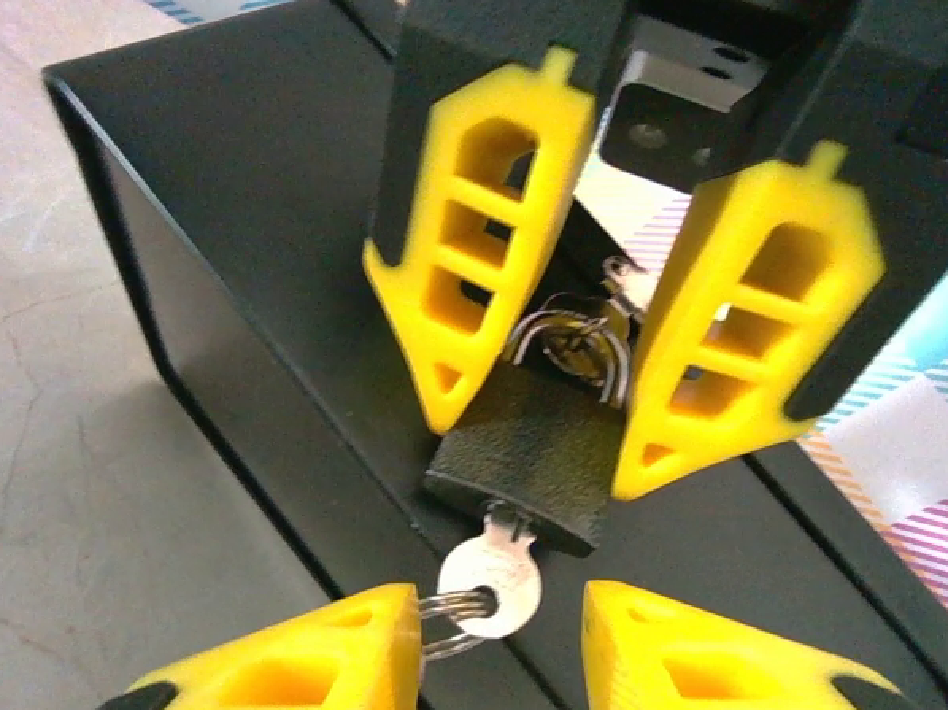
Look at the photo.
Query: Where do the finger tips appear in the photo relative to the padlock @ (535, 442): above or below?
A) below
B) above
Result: A
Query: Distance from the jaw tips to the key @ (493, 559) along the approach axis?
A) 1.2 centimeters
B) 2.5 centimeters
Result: A
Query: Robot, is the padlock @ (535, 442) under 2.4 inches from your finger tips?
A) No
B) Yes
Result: B
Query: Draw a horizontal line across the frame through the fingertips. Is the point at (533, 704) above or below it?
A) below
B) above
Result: A
